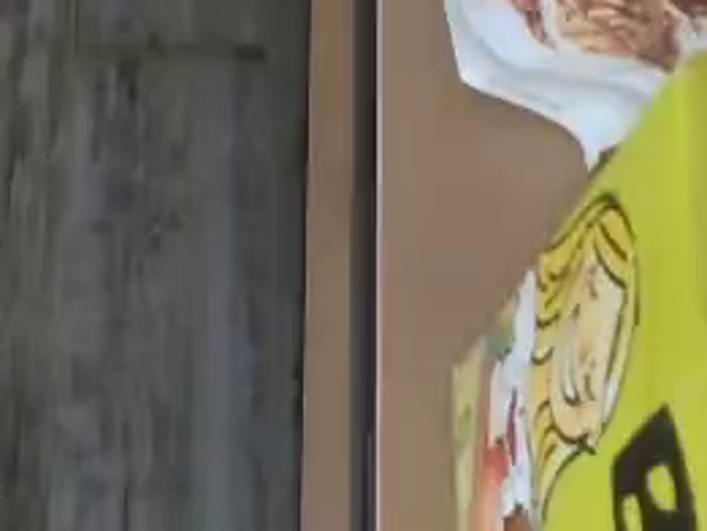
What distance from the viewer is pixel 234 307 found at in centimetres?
108.2

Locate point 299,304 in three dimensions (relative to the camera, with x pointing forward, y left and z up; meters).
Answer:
(1.085, 0.036, -0.026)

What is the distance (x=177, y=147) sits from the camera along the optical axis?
1.117 m

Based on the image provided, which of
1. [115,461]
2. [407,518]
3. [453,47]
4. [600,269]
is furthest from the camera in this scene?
[115,461]

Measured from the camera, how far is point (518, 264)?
0.341 m

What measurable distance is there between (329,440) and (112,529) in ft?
0.497

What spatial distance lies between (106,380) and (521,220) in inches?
29.44

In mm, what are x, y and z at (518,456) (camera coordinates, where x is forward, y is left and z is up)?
(259, -26, -30)

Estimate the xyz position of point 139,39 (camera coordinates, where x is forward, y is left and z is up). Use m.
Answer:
(1.142, 0.150, 0.159)

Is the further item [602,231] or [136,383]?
[136,383]

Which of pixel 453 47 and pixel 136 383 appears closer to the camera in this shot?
pixel 453 47

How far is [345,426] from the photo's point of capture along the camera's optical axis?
0.992 metres

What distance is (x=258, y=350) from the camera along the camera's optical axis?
3.521 feet

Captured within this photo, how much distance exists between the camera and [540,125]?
351mm

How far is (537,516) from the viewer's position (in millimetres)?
243

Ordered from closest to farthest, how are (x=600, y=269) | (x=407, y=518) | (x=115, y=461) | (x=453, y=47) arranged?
(x=600, y=269)
(x=407, y=518)
(x=453, y=47)
(x=115, y=461)

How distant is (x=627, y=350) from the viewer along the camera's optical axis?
20.1cm

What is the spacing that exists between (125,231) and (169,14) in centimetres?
16.5

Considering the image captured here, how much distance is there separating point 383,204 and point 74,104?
81.2 centimetres

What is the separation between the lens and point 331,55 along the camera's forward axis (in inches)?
42.64

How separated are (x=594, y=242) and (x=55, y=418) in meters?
0.862

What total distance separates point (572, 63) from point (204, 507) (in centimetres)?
75.7
